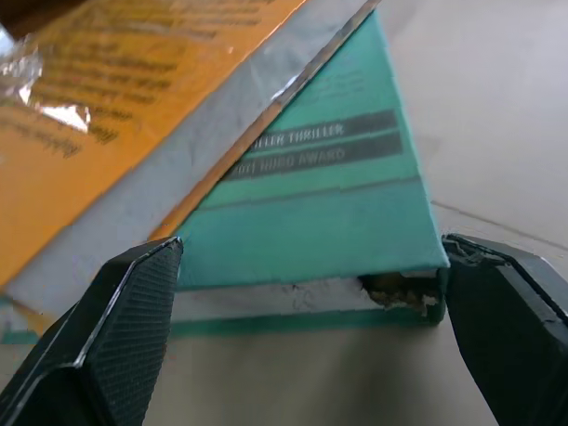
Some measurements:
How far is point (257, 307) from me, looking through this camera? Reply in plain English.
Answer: As far as I can tell, point (257, 307) is 10.5 centimetres from the camera.
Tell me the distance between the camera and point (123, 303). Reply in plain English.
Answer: The depth of point (123, 303) is 6.5 centimetres.
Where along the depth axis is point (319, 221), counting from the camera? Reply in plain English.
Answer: Measured from the camera, point (319, 221) is 9.8 centimetres away.
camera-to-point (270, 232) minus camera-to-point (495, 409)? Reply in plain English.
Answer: Measured from the camera, point (270, 232) sits behind point (495, 409) by 2.9 centimetres.
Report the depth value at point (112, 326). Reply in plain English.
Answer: From the viewpoint of this photo, point (112, 326) is 6.1 centimetres away.
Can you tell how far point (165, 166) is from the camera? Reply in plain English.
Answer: The depth of point (165, 166) is 10.6 centimetres.
